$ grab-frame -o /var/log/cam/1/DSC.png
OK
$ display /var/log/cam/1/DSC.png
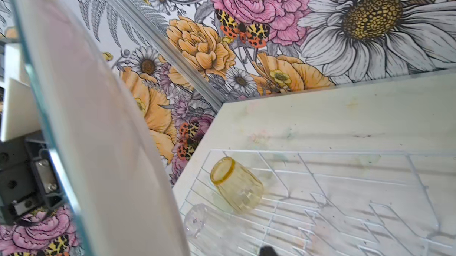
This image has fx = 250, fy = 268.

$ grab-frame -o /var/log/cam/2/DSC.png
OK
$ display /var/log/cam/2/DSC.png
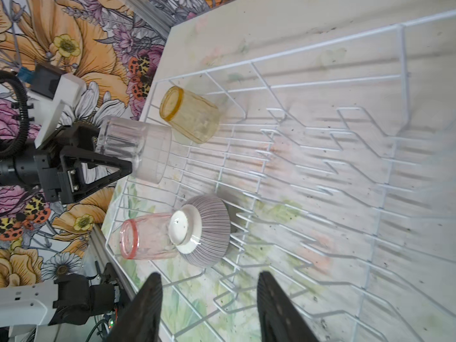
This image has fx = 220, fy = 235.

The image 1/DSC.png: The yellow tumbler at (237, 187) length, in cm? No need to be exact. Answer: 11 cm
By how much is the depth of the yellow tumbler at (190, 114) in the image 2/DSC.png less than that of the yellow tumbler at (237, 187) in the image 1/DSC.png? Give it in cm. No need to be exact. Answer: 11 cm
